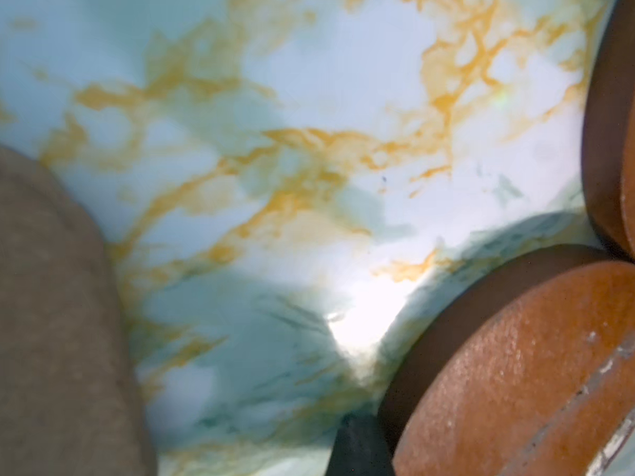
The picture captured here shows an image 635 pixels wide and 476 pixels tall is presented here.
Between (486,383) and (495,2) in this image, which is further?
(486,383)

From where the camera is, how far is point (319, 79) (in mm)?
64

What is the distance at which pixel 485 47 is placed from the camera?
6.9 centimetres

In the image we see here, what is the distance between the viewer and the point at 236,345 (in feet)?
0.255

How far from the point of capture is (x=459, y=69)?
0.069 metres

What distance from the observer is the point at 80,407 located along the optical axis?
0.068 meters

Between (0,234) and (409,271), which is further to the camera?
(409,271)

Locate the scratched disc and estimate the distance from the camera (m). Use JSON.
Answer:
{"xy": [531, 407], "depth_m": 0.096}

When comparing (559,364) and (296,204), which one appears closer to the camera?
(296,204)

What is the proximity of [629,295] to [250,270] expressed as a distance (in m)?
0.104

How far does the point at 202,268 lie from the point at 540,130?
8.1cm

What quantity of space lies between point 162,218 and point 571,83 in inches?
3.64

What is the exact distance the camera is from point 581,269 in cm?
8.3

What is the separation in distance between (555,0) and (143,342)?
0.106 m

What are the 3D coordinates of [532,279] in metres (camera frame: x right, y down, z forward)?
(0.053, 0.010, 0.082)

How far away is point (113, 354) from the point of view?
67 mm

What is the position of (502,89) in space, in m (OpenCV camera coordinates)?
(0.041, -0.030, 0.073)

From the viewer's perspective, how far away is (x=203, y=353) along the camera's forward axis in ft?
0.251
